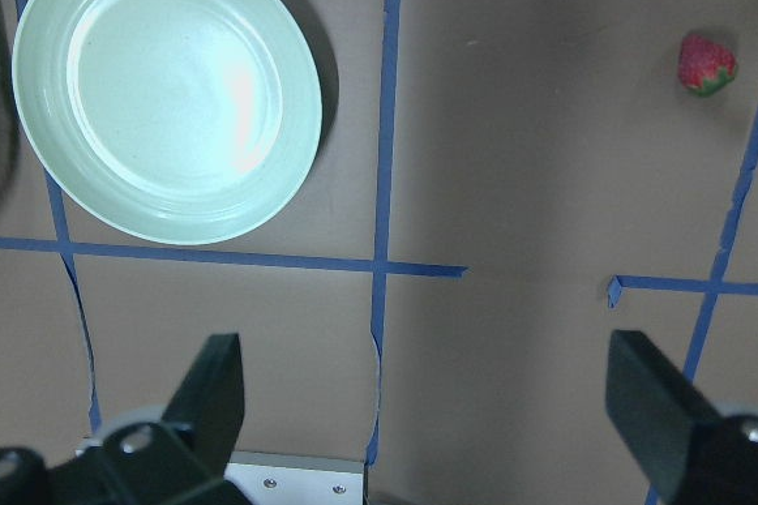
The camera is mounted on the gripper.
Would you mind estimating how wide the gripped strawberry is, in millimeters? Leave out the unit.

31

